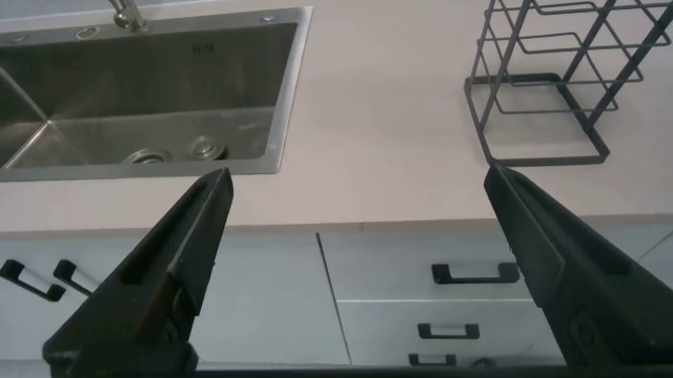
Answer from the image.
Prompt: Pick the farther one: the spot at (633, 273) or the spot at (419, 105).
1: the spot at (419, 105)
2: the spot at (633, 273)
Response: 1: the spot at (419, 105)

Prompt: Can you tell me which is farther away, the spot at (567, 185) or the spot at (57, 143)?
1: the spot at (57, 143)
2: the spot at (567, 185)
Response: 1: the spot at (57, 143)

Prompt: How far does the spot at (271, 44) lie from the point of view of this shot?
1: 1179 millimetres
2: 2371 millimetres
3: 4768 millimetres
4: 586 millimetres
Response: 4: 586 millimetres

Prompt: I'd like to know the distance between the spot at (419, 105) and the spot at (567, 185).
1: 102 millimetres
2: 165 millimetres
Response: 2: 165 millimetres

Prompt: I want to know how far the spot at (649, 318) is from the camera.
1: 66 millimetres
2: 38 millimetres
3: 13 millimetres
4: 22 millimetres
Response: 1: 66 millimetres

